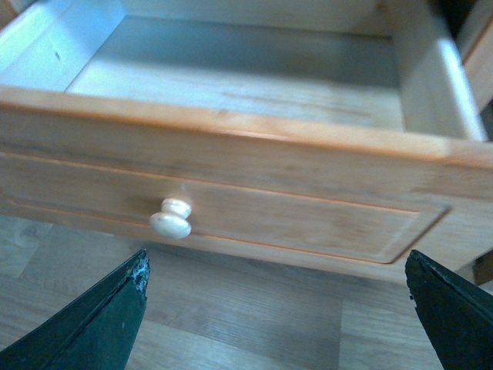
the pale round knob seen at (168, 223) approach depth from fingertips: 0.07 meters
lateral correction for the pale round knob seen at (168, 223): left
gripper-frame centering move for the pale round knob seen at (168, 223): 0.05 meters to the left, 0.04 meters down
